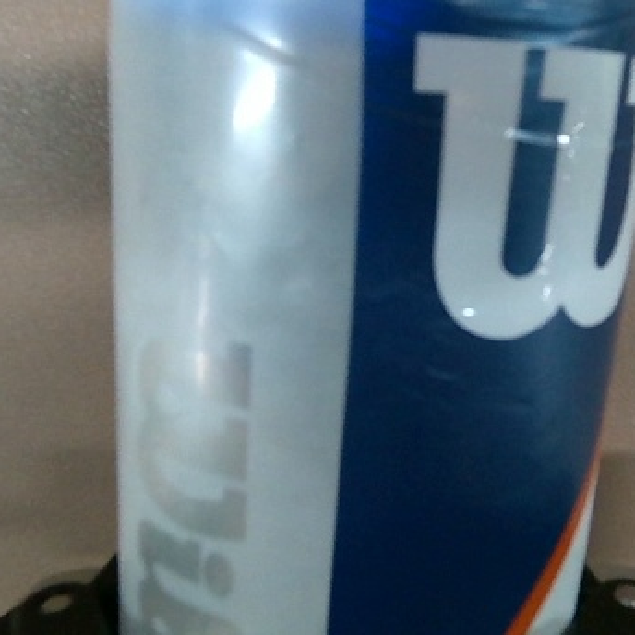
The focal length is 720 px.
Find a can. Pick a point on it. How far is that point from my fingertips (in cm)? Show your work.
Where the fingertips would meet: pixel (352, 514), depth: about 16.4 cm
Can: pixel (397, 270), depth: about 7.8 cm
Ahead = object depth - fingertip depth = 7.8 - 16.4 = -8.6 cm
Right of the fingertips: about 1.1 cm
Down from the fingertips: about -5.8 cm
Total distance = sqrt(ahead^2 + right^2 + down^2) = sqrt((-8.6)^2 + 1.1^2 + (-5.8)^2) = 10.4 cm
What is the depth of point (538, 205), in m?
0.08
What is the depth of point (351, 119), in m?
0.07
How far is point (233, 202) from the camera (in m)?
0.08
